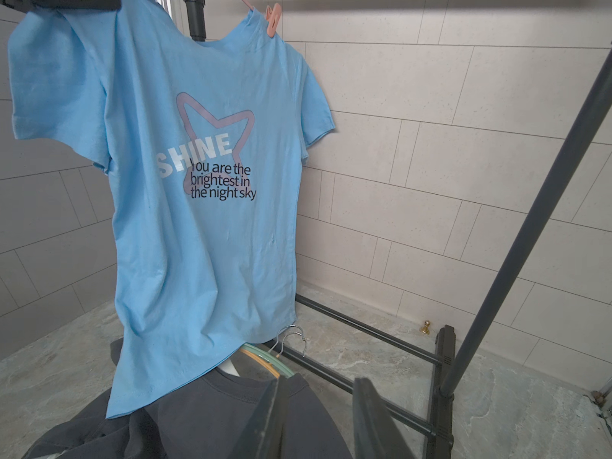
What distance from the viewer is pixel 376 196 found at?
0.61 m

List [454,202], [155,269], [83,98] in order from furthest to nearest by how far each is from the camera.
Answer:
1. [454,202]
2. [155,269]
3. [83,98]

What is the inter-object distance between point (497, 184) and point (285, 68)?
46.7cm

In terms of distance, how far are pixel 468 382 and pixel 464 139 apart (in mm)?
474

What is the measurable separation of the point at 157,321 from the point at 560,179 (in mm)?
552

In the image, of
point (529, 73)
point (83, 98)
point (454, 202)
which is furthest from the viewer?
point (454, 202)

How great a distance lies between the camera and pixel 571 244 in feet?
1.56

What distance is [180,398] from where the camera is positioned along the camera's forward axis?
0.35m

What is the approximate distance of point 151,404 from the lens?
343 millimetres

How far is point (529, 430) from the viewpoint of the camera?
0.44m

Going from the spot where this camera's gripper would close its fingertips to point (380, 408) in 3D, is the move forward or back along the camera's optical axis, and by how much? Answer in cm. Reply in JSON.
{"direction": "back", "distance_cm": 2.0}

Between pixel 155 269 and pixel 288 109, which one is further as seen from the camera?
pixel 288 109

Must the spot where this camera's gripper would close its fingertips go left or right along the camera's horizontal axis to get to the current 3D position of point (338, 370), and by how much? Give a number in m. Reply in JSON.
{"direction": "right", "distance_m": 0.066}

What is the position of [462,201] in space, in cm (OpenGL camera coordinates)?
(33.6, 5.4, -53.5)

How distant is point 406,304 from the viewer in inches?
26.44

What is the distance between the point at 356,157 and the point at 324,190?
0.378ft

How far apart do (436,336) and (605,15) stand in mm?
609

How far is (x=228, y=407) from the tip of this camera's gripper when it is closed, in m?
0.33

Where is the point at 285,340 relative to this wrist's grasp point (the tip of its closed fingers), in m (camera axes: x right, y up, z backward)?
(-0.052, -0.192, -0.512)

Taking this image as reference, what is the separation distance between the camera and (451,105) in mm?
490

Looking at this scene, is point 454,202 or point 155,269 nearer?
point 155,269

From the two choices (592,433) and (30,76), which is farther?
(592,433)

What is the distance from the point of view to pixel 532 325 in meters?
0.55

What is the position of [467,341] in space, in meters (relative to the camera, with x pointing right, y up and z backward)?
(0.269, -0.174, -0.405)

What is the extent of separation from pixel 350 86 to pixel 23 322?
2.884 feet

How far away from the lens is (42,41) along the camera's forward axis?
295mm

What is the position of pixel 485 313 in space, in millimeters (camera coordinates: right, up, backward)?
(270, -118, -365)
